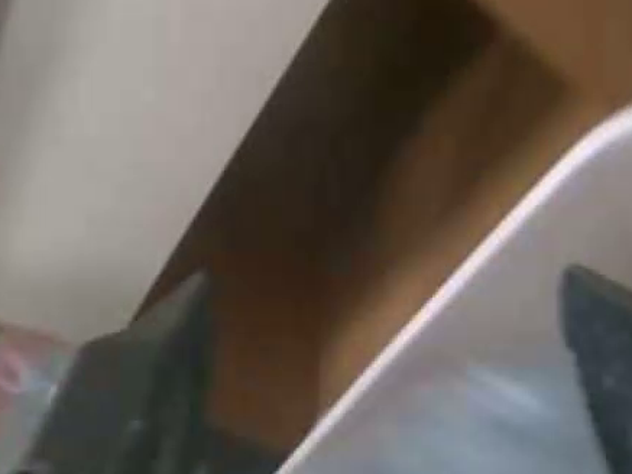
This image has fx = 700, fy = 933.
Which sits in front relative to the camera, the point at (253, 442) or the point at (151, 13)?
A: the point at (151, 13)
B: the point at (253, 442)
A
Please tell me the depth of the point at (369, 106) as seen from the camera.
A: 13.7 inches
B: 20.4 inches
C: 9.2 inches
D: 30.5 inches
D
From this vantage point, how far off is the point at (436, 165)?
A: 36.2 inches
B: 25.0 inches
B
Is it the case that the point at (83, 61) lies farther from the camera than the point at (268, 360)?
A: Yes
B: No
B
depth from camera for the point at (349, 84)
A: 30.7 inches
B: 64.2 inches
A
